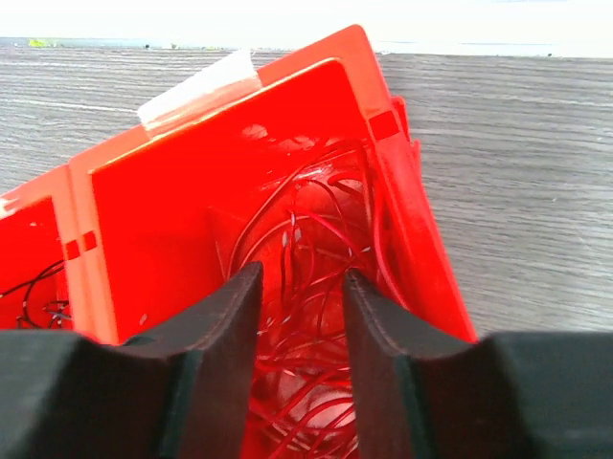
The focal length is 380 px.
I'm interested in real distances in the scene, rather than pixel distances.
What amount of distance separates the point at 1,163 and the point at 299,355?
10.26 inches

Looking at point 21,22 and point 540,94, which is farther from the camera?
point 21,22

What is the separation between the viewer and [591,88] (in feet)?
0.523

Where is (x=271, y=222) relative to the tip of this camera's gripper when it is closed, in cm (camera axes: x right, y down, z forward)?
(-1.5, -2.1, 3.9)

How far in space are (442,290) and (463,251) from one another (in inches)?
2.64

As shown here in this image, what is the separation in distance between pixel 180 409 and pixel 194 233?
132mm

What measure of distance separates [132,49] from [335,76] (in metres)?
0.180

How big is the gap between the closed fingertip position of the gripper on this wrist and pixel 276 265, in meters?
0.039

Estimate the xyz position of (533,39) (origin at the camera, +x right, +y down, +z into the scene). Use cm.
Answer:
(10.3, -8.7, 17.0)

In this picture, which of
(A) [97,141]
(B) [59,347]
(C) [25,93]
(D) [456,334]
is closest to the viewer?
(B) [59,347]

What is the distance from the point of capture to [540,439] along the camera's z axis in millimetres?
31

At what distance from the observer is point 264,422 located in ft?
0.572

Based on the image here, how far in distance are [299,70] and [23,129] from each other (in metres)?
0.247

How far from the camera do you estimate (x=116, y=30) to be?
0.815 ft

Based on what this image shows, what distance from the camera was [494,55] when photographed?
173 mm

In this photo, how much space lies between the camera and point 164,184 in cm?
16.0

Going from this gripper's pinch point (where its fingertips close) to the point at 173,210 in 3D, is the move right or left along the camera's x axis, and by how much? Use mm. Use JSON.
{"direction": "left", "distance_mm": 59}

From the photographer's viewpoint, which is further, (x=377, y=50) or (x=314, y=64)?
(x=377, y=50)

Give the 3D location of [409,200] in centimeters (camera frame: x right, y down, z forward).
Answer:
(3.1, -0.9, 11.3)

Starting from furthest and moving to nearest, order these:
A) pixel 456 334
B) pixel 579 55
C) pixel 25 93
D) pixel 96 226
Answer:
pixel 25 93 > pixel 579 55 > pixel 96 226 > pixel 456 334

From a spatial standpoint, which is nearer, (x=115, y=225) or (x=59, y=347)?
(x=59, y=347)

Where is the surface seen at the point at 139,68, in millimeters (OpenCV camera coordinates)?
(-109, -104, 239)

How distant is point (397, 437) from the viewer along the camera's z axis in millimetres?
69

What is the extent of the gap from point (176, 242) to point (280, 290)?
0.054 metres

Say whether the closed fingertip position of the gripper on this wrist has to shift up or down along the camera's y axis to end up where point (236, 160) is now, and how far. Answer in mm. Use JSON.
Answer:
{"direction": "up", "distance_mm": 47}

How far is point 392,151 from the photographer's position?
11.6cm

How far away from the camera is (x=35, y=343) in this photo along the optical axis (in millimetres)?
34
